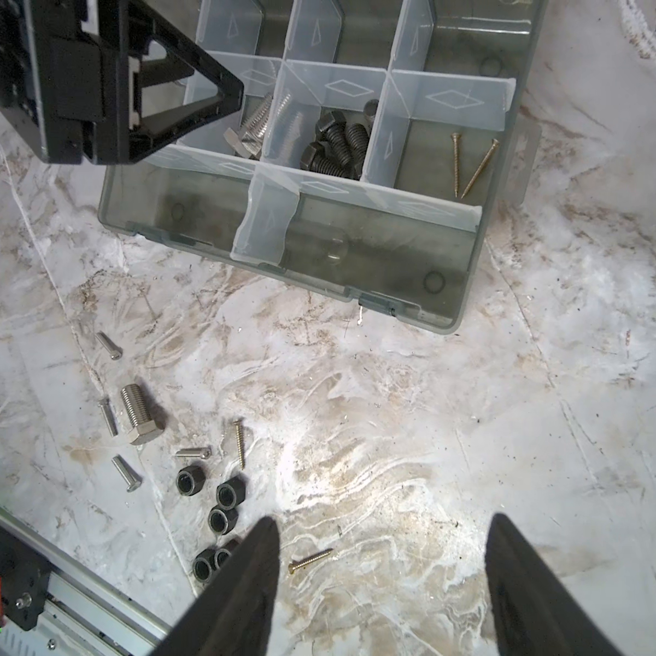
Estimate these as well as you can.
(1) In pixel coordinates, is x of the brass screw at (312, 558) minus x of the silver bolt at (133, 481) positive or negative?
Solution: positive
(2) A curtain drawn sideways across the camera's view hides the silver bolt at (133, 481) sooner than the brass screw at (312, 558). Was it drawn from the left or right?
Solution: left
